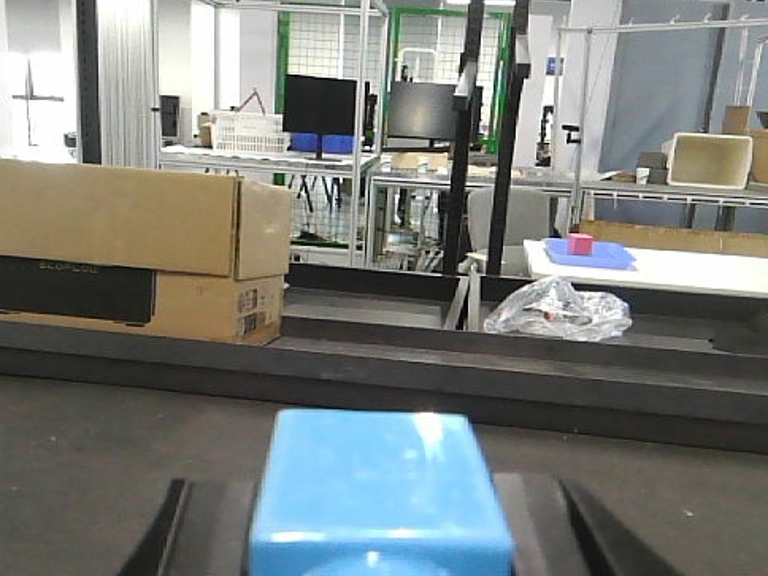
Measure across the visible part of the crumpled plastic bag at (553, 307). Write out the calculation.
Real span: about 25.3 cm
Opposite edges: (502, 303), (630, 314)
Span in the image = sqrt((630 - 502)^2 + (314 - 303)^2) = 128 px
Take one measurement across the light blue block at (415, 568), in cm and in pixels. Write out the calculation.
Real span: about 2.9 cm
Opposite edges: (248, 568), (511, 568)
Span in the image = 511 - 248 = 263 px
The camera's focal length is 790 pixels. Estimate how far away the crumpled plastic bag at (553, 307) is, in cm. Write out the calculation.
Depth = focal length * real span / span in the image = 790 * 25.3 / 128 = 156.1 cm
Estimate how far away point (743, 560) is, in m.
0.711
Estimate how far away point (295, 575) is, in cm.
8.6
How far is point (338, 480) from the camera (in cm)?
9.8
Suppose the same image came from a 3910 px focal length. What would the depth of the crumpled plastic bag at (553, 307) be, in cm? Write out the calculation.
Depth = focal length * real span / span in the image = 3910 * 25.3 / 128 = 772.8 cm
